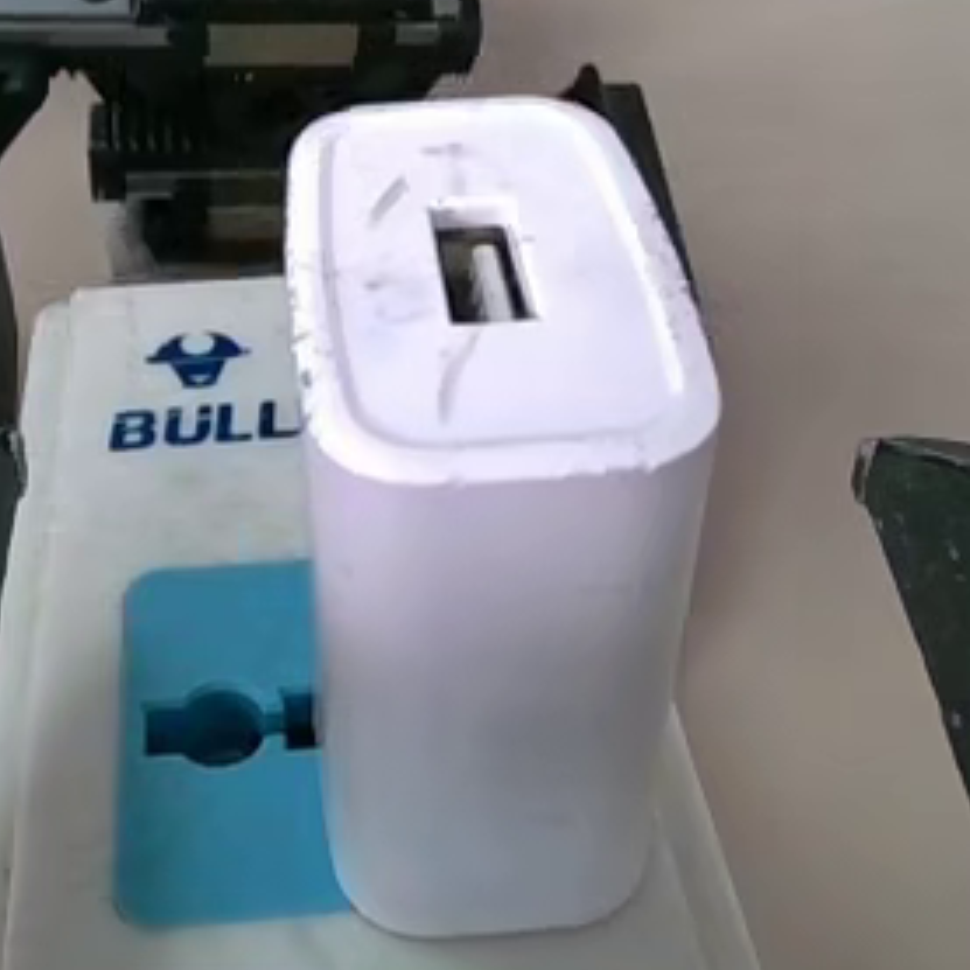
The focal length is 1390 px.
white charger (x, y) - column 492, row 513
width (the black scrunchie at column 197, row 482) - Black scrunchie not visible.
